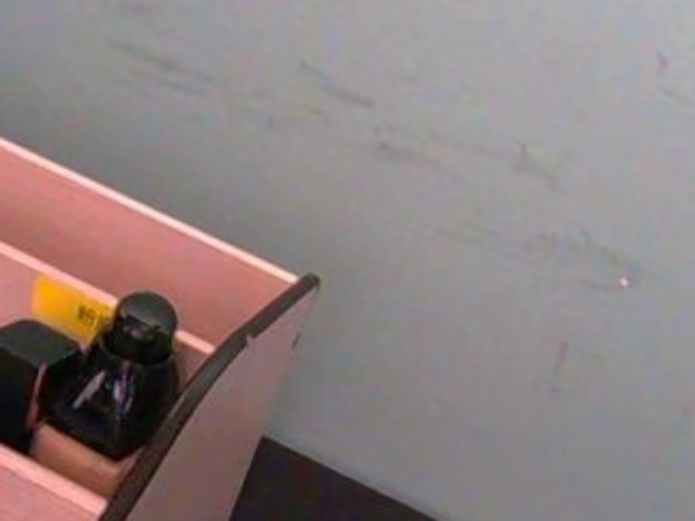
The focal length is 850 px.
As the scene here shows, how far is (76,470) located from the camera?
8.43 inches

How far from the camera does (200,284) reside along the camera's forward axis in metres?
0.301

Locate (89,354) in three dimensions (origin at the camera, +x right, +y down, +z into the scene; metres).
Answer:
(-0.068, 0.025, 0.219)

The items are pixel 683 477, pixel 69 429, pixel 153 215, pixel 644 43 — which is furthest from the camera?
pixel 683 477

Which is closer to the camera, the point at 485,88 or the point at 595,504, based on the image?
the point at 485,88

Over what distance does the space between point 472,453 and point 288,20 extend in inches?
9.02

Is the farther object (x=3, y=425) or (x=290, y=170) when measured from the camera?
(x=290, y=170)

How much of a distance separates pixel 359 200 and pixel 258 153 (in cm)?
5.5

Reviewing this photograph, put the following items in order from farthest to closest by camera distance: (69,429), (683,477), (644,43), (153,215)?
(683,477)
(644,43)
(153,215)
(69,429)

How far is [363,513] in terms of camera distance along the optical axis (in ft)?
1.364

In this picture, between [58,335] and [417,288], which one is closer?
[58,335]

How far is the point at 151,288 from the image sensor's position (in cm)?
30.7

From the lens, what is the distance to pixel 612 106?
372 mm

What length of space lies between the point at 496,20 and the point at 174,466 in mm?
249

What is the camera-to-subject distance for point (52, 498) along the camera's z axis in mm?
198

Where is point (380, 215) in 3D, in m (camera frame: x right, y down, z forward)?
(0.016, -0.021, 0.410)

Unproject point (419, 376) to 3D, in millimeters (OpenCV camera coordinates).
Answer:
(36, 59, 425)

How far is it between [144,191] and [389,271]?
134 mm

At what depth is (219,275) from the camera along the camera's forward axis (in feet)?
0.976

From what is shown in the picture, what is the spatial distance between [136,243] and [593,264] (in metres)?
0.206

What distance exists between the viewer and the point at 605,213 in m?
0.383

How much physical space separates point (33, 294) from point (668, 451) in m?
0.299

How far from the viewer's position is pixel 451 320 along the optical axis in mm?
413
